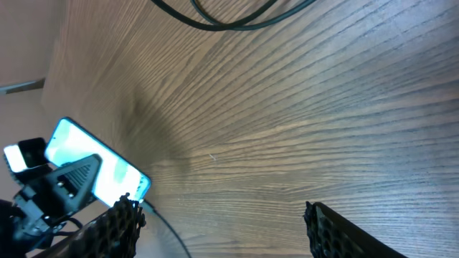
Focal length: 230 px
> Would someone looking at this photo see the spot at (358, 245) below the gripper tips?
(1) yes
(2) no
(1)
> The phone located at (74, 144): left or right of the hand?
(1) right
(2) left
(2)
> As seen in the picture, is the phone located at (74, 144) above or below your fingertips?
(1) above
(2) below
(1)
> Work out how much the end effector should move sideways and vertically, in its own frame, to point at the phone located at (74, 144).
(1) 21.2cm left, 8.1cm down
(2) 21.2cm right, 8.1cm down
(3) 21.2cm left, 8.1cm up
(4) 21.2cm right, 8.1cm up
(1)
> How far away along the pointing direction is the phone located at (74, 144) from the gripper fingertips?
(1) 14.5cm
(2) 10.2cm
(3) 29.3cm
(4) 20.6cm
(4)
